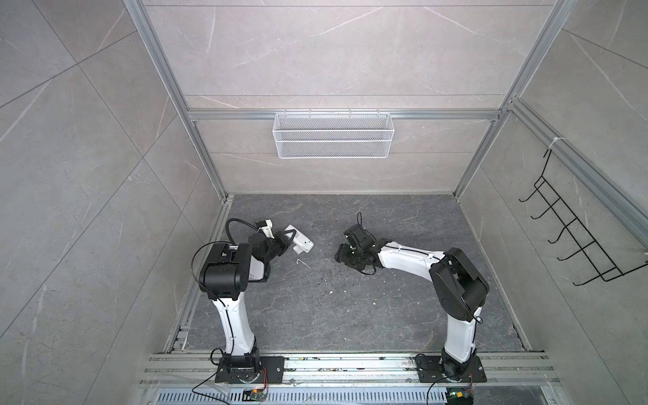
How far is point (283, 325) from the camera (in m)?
0.839
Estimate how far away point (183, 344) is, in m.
0.803
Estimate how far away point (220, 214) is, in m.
1.214
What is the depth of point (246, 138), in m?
1.033
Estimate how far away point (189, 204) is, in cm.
98.6
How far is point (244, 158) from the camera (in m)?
1.106
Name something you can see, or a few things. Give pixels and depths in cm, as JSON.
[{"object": "aluminium mounting rail", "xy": [504, 369], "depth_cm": 76.7}, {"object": "white wire mesh basket", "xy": [363, 137], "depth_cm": 90.2}]
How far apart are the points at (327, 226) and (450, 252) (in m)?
0.631
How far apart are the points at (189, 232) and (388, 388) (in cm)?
91.1
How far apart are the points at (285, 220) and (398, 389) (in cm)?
75.5
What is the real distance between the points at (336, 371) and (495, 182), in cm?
93.7
